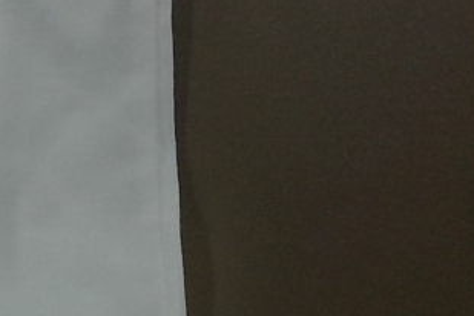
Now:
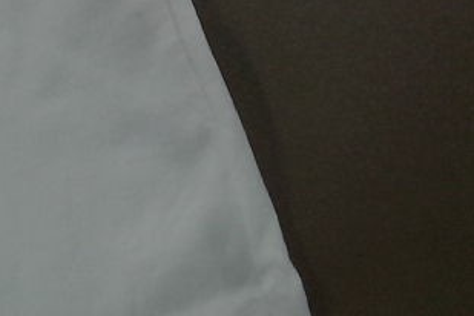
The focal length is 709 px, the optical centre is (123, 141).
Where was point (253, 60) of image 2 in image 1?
[212, 259]
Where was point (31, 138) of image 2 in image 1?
[16, 254]
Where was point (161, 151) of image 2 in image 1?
[117, 306]
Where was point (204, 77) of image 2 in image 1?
[169, 259]
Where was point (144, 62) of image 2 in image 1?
[126, 227]
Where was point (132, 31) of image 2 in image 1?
[124, 196]
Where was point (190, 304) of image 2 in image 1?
out of view
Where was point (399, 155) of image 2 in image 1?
out of view
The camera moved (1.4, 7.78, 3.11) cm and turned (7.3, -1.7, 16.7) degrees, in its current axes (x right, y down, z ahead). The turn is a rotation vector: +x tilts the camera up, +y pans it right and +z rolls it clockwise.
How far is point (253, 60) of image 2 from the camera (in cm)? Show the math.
Same point in image 1: (212, 259)
Lens distortion: small
With the camera's turn undone = (212, 259) rotated by (-7.3, 1.7, -16.7) degrees = (280, 319)
Shift in y = 319 - 60 = 259 px
Pixels from centre = 319 - 141 = 178 px
Depth = (focal length * move down - pixels from centre * move ahead) / shift = (709 * 7.78 - 178 * 3.11) / 259 = (5516.02 - 553.58) / 259 = 4962.44 / 259 = 19.2 cm
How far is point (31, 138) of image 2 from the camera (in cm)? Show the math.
Same point in image 1: (16, 254)
Lens distortion: small
With the camera's turn undone = (16, 254) rotated by (-7.3, 1.7, -16.7) degrees = (85, 371)
Shift in y = 371 - 138 = 233 px
Pixels from centre = 371 - 141 = 230 px
Depth = (focal length * move down - pixels from centre * move ahead) / shift = (709 * 7.78 - 230 * 3.11) / 233 = (5516.02 - 715.3) / 233 = 4800.72 / 233 = 20.6 cm
